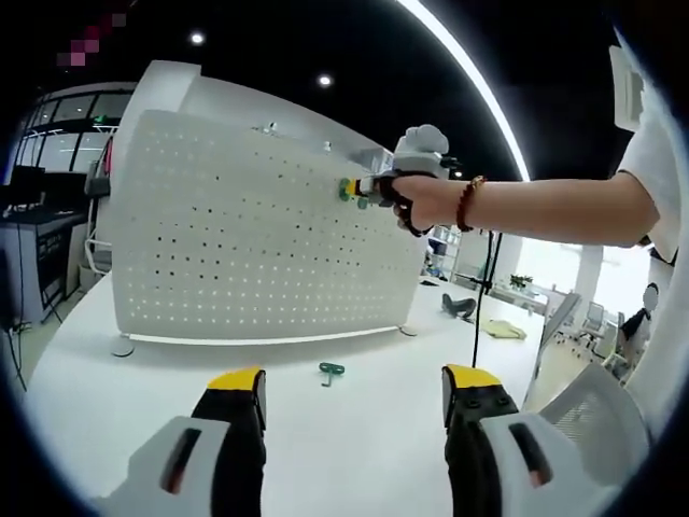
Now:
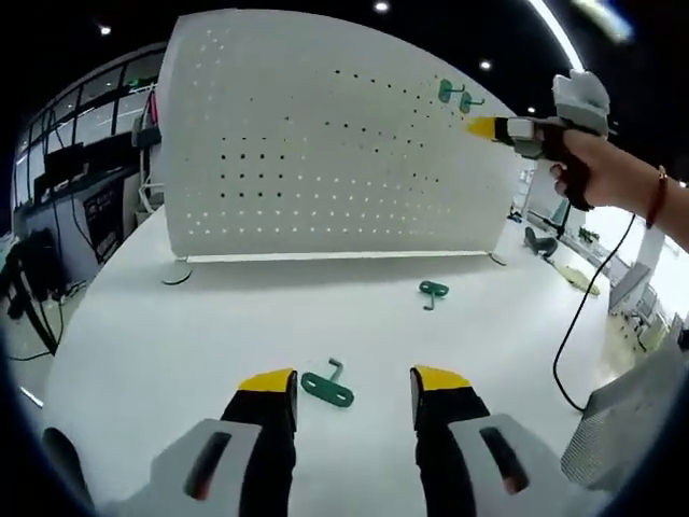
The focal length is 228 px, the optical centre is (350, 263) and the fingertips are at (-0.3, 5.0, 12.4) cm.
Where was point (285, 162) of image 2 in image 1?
[209, 249]
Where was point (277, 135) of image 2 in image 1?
[203, 227]
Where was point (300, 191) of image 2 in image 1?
[220, 280]
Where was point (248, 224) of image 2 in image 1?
[179, 307]
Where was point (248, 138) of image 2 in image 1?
[180, 225]
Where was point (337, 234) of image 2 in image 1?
[251, 320]
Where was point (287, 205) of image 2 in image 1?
[210, 291]
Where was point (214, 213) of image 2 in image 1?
[153, 296]
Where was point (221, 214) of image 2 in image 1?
[158, 297]
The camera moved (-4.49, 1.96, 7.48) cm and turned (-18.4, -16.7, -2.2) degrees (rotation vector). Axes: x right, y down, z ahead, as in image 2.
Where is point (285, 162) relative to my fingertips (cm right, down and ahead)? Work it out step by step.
Match in image 1: (209, 249)
Lens distortion: too large to triangulate
Depth by eye ≈ 26.4 cm
Right of the camera ≈ -8.3 cm
Down from the camera ≈ -13.0 cm
Offset = (right, down, depth) - fingertips = (-8.3, -13.0, 26.4) - (-0.3, 5.0, 12.4) = (-8.0, -18.0, 14.0) cm
If I closed now, would that point be between the fingertips? no
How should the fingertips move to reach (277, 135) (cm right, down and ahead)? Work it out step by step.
Match in image 1: (203, 227)
Lens distortion: too large to triangulate
Depth by eye ≈ 24.1 cm
Right of the camera ≈ -9.1 cm
Down from the camera ≈ -16.0 cm
Offset = (right, down, depth) - fingertips = (-9.1, -16.0, 24.1) - (-0.3, 5.0, 12.4) = (-8.8, -21.0, 11.7) cm
If I closed now, would that point be between the fingertips? no
